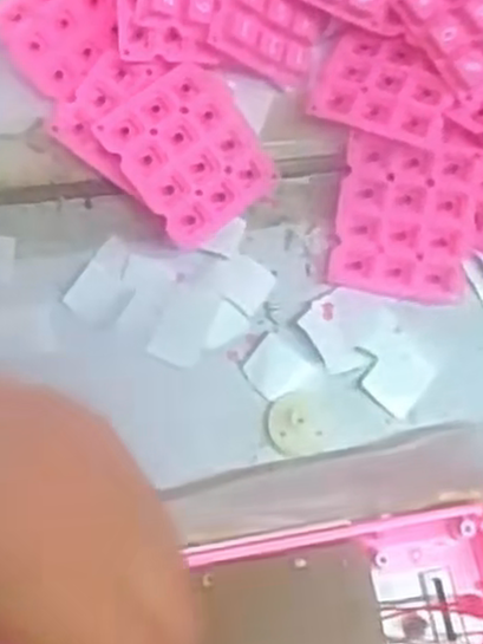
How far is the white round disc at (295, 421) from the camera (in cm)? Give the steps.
Endpoints: (296, 393), (296, 458)
Actual span: about 2.4 cm
Span in pixels = 458 - 393 = 65 px
Focal length: about 880 px
Depth = focal length * actual span / span in pixels = 880 * 2.4 / 65 = 32.5 cm
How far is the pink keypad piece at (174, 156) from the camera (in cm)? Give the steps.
Endpoints: (140, 82), (236, 220)
Actual span: about 6.4 cm
Span in pixels = sqrt((236 - 140)^2 + (220 - 82)^2) = 168 px
Depth = focal length * actual span / span in pixels = 880 * 6.4 / 168 = 33.5 cm
